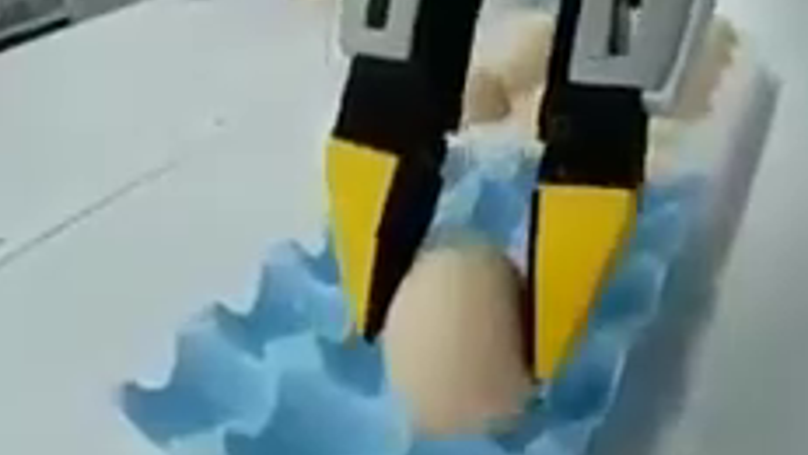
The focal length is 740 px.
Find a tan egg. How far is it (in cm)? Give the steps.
Location: (456, 355)
Endpoints: (446, 244), (462, 432)
Span in pixels = √((462 - 446)² + (432 - 244)²) = 189 px
Physical span ≈ 4.5 cm
Depth = focal length × physical span / span in pixels = 740 × 4.5 / 189 = 17.6 cm
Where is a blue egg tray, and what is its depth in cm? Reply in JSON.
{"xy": [267, 390], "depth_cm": 22.2}
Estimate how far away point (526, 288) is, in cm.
17.6
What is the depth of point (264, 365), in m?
0.240
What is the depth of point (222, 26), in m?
0.869
